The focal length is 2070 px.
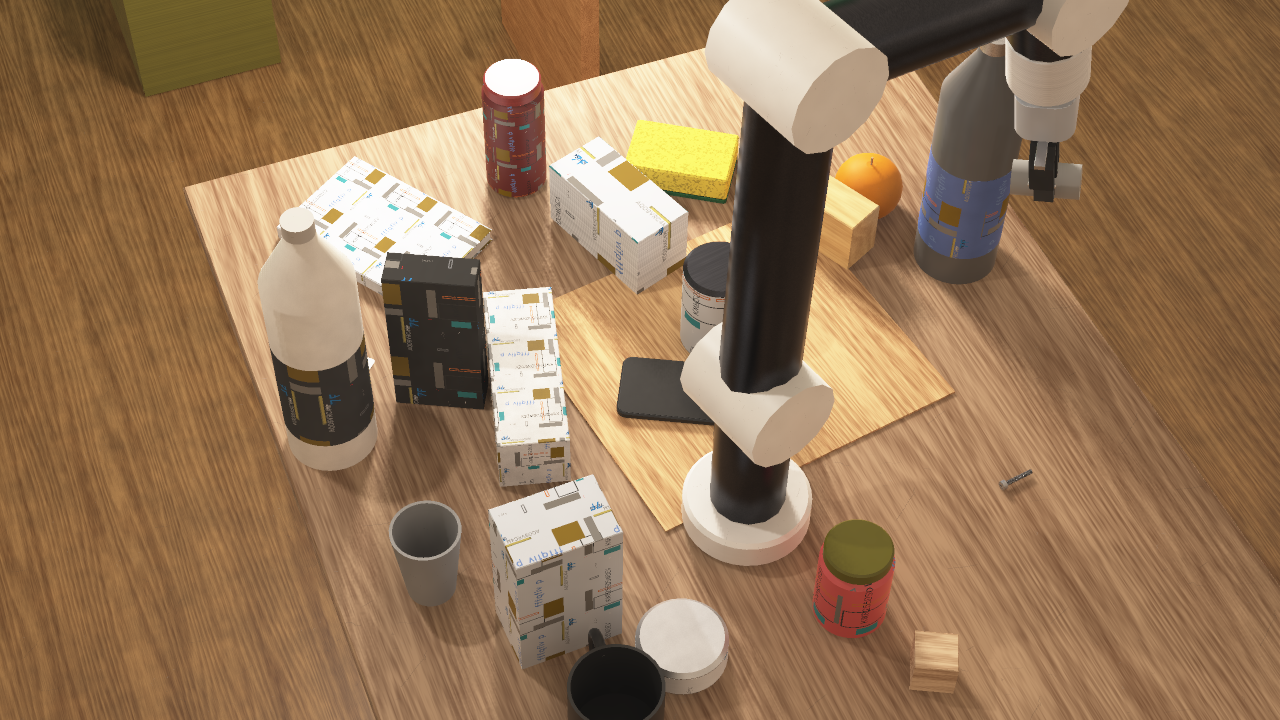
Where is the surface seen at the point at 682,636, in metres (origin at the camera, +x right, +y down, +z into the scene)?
(0.038, 0.249, 1.861)

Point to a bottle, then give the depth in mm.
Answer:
[968, 170], 2049 mm

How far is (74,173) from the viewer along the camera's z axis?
3.54 m

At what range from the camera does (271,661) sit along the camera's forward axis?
2.94 metres

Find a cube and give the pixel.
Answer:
[934, 661]

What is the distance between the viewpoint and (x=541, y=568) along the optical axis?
176.4 cm

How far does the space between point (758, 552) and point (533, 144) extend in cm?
53.5

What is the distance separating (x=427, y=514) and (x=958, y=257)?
2.083ft

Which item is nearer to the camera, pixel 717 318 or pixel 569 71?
pixel 717 318

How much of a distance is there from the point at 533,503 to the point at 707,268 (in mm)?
363

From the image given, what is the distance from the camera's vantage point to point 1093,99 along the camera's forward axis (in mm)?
3687

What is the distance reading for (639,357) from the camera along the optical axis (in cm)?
209.7

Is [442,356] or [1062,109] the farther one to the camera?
[442,356]

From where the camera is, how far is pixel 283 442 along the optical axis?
203.6 cm

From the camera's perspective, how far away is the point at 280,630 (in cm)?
296.8

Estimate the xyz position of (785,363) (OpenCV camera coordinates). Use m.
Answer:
(0.124, 0.003, 1.759)

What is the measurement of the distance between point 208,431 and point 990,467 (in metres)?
1.54

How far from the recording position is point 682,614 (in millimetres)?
1875

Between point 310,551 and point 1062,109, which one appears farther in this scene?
point 310,551
